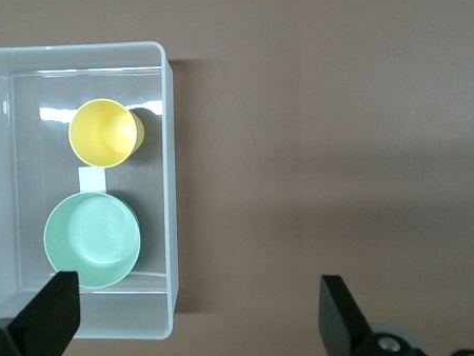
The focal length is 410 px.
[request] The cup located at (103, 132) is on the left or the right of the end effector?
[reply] left
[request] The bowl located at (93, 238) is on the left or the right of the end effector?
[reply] left
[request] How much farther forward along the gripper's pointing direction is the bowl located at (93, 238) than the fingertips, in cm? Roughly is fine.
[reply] 37 centimeters
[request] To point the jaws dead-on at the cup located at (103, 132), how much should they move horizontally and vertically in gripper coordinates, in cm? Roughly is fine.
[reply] 15 centimeters left, 4 centimeters up
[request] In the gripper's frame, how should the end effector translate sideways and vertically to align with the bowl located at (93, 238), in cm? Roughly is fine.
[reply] 17 centimeters left, 10 centimeters down
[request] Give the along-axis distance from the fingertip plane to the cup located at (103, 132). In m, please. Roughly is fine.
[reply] 0.37 meters
